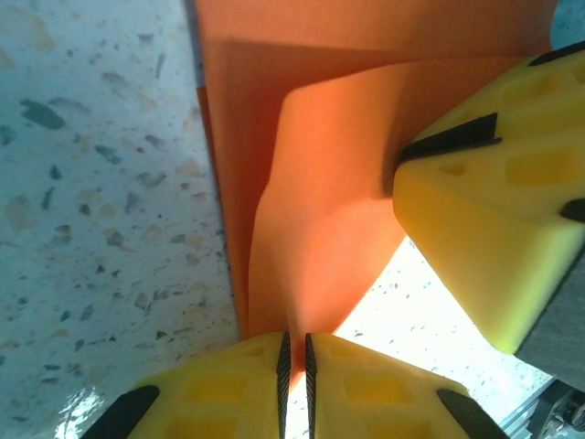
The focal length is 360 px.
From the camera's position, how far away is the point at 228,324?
0.08 m

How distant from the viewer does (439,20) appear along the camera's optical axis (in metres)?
0.07

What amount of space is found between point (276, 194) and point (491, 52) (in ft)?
0.21

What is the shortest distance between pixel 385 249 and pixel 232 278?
0.142ft

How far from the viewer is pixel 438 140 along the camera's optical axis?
3.10 inches

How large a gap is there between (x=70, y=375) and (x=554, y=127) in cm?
10.4

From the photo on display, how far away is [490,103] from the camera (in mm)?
80

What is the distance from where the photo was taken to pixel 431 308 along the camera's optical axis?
0.13 m

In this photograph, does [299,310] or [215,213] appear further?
[299,310]

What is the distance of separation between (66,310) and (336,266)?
0.191 ft

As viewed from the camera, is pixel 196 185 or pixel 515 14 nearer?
pixel 196 185

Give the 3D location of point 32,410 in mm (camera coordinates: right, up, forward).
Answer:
(-48, -36, 66)

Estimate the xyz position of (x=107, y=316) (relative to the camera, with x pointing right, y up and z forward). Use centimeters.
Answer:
(-3.4, -1.8, 6.6)

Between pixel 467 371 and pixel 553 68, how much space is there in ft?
0.49

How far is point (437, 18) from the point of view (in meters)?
0.07

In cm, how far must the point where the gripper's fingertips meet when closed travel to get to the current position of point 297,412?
3.2

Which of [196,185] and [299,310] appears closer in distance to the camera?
[196,185]

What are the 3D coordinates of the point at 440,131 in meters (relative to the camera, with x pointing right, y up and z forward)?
(0.034, 0.020, 0.081)

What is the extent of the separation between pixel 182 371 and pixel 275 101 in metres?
0.05

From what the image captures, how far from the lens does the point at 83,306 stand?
0.205 ft

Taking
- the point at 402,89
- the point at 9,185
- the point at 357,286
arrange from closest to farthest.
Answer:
the point at 9,185
the point at 402,89
the point at 357,286

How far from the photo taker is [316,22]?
0.06 metres

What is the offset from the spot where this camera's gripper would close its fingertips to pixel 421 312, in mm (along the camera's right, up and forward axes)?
(45, 1, 33)

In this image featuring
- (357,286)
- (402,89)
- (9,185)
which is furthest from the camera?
(357,286)

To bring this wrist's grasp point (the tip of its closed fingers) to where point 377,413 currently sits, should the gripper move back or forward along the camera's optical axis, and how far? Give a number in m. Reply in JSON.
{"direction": "back", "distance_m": 0.037}

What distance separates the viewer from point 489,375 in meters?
0.19

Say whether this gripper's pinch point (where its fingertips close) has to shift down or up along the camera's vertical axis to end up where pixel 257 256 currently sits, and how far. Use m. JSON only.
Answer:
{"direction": "up", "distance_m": 0.026}
